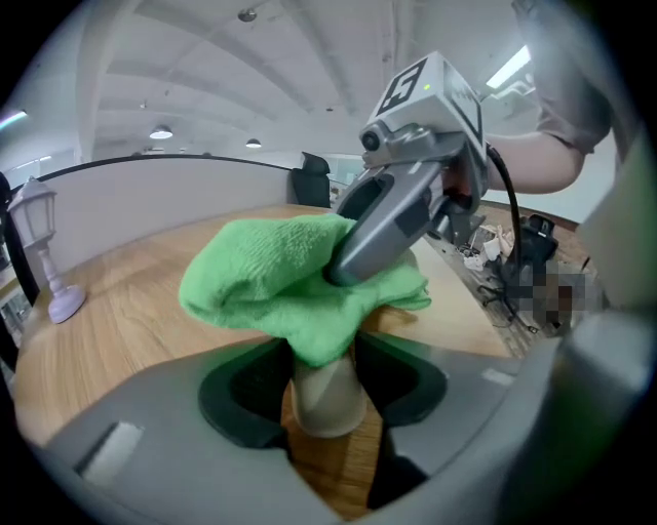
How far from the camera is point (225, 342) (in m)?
0.113

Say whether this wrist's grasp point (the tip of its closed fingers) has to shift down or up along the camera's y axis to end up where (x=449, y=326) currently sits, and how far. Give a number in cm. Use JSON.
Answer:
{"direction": "down", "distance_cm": 2.3}

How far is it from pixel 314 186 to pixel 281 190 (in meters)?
0.343

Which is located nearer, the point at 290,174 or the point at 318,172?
the point at 290,174

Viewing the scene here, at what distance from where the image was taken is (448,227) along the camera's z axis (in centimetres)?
13.1

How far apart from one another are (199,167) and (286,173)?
0.645 metres

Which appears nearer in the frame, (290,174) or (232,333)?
(232,333)

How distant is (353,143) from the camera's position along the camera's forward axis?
14.812 feet

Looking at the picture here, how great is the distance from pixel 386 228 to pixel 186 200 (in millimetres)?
659

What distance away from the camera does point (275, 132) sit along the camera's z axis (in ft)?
15.228

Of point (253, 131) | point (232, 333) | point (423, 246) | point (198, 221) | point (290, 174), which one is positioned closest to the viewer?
point (232, 333)

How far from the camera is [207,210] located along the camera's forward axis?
0.523 m

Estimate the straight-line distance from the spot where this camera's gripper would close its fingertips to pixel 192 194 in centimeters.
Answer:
66.5

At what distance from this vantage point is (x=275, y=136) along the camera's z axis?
15.575 feet

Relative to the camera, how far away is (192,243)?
29.3 centimetres

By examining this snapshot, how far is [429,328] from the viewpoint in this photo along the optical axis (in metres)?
0.141

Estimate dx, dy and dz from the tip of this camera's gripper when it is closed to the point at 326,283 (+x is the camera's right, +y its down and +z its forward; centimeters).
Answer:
(-0.7, -3.6, 0.6)

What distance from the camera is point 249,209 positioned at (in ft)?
2.376

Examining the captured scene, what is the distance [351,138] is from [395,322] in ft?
19.912

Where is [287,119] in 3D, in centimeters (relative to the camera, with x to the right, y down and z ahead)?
(-132.1, -501.1, 429.2)

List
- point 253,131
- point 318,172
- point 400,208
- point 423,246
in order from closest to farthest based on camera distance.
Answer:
point 400,208
point 423,246
point 318,172
point 253,131

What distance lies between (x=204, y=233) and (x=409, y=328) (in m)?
0.496

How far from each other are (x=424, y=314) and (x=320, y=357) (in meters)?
0.140

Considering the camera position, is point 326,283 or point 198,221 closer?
point 326,283

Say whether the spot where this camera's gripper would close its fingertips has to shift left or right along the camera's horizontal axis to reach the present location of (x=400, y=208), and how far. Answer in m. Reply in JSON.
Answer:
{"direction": "right", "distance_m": 0.046}

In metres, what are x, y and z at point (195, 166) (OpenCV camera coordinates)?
(-0.476, -0.345, 0.417)

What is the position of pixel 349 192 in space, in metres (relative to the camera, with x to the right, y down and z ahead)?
(0.026, -0.072, 0.154)
